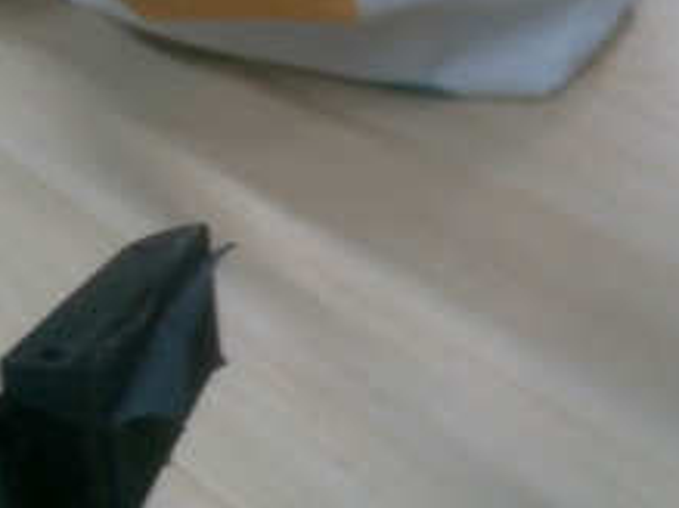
* **distance from camera to the surface at <575, 332>:** 164 millimetres
* **camera range to the surface at <581, 450>:** 147 millimetres
* **the surface at <528, 134> depth from viewpoint:** 210 millimetres
